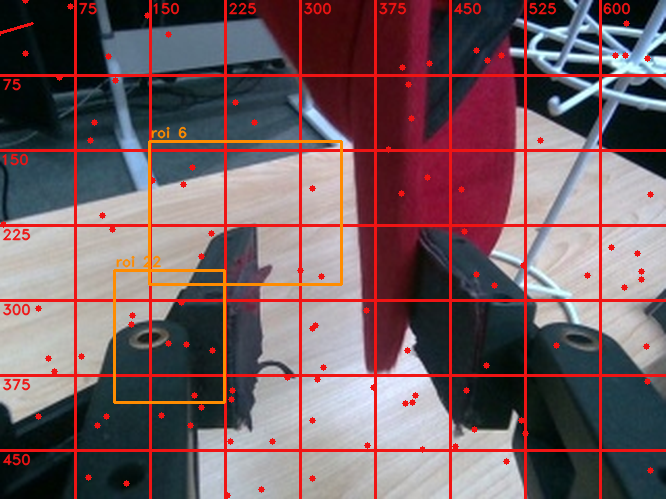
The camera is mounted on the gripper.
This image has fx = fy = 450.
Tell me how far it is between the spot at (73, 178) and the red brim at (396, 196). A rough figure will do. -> About 1.6m, straight-line.
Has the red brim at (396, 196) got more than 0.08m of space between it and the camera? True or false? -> True
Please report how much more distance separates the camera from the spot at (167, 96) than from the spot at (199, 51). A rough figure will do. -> The gap is 0.4m.
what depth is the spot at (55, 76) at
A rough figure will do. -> I'd estimate 1.8m.
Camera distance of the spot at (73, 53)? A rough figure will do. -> Roughly 1.7m.
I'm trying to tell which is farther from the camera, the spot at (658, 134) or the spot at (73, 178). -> The more distant is the spot at (73, 178).
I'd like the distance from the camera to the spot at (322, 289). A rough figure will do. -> Approximately 0.4m.
